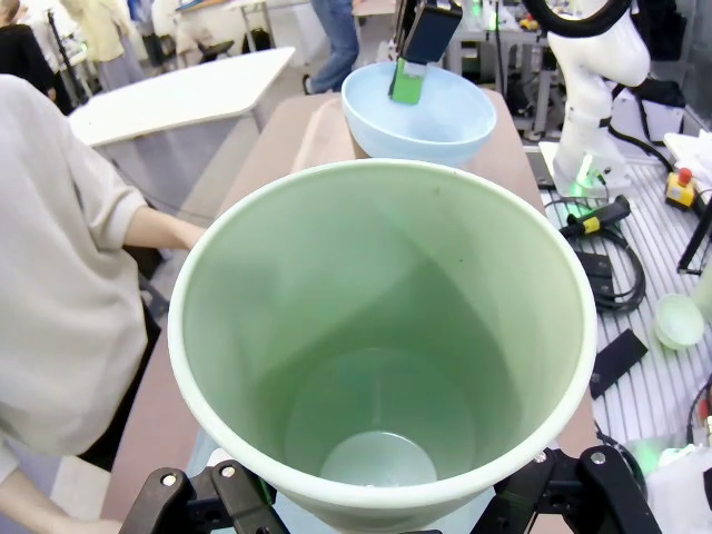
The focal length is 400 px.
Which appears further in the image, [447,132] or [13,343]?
[13,343]

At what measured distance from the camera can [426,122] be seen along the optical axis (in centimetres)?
30.9

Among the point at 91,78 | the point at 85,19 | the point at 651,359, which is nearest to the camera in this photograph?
the point at 651,359

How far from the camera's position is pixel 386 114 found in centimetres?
31.3

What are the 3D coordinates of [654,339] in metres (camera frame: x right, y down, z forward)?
(0.546, 0.120, 0.592)

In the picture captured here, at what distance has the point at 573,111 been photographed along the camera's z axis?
78.1 cm

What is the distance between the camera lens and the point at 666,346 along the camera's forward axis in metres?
0.560

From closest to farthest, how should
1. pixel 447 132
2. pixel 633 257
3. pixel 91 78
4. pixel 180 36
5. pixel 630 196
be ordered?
pixel 447 132 → pixel 633 257 → pixel 630 196 → pixel 180 36 → pixel 91 78

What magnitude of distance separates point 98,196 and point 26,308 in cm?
22.0

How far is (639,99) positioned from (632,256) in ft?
5.604

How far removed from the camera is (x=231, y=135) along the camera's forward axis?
2866mm

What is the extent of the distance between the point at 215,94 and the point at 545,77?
5.954ft

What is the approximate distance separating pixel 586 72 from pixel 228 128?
280.2 centimetres

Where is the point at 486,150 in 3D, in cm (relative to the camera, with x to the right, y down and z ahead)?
(26.4, -25.0, 76.6)

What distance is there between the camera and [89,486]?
119.7 centimetres

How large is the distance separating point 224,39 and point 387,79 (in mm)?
4211

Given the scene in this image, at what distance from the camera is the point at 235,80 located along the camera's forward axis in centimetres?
128.3

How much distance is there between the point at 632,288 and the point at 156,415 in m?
0.842

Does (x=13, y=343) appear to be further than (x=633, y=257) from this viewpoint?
No

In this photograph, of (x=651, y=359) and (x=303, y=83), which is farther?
(x=303, y=83)

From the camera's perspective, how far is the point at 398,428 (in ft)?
0.594

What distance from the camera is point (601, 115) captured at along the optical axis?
2.436 feet

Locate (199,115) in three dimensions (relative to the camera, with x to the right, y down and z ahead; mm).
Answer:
(-488, -495, 1131)
